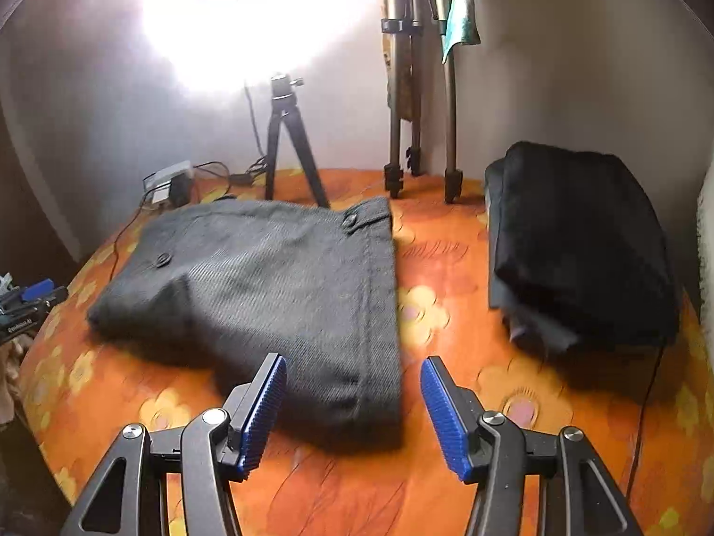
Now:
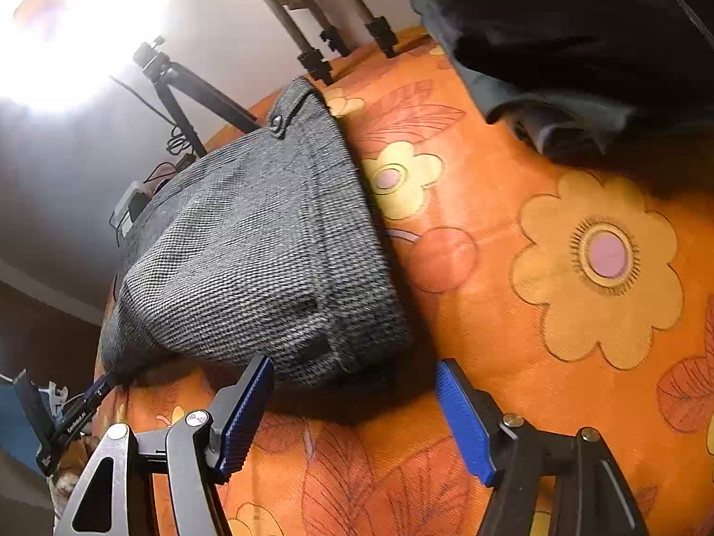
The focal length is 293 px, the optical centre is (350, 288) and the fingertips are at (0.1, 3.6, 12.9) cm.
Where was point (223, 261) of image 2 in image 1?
[288, 316]
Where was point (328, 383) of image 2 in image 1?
[337, 426]
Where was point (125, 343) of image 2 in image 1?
[146, 317]
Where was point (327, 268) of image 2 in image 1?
[368, 364]
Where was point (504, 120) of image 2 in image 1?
[500, 310]
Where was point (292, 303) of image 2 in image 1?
[342, 372]
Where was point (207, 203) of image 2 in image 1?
[276, 253]
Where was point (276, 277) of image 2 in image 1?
[333, 353]
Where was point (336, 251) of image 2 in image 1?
[375, 356]
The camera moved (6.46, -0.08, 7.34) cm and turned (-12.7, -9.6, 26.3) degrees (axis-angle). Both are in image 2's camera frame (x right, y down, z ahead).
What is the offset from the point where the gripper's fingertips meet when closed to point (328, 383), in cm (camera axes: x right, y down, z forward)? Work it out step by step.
Match in image 1: (337, 426)
Lens distortion: small
Without the rotation = (337, 426) rotated by (12.7, 9.6, -26.3) degrees = (429, 338)
Shift in x = 429 − 328 = 101 px
Pixels from centre = 429 − 350 = 79 px
Depth = (focal length × move right − pixels from centre × move ahead) / shift = (293 × 6.46 − 79 × 7.34) / 101 = (1892.78 − 579.86) / 101 = 1312.92 / 101 = 13.0 cm
Right of the camera ≈ -1.0 cm
Down from the camera ≈ 4.4 cm
Offset = (right, down, depth) − fingertips = (-1.0, 4.4, 13.0) − (0.1, 3.6, 12.9) = (-1.1, 0.8, 0.1) cm
Between the fingers? yes
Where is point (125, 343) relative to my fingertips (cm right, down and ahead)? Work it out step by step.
Match in image 1: (146, 317)
Lens distortion: too large to triangulate
Depth ≈ 20.7 cm
Right of the camera ≈ -20.8 cm
Down from the camera ≈ 5.1 cm
Offset = (right, down, depth) − fingertips = (-20.8, 5.1, 20.7) − (0.1, 3.6, 12.9) = (-20.9, 1.5, 7.8) cm
Between the fingers? no
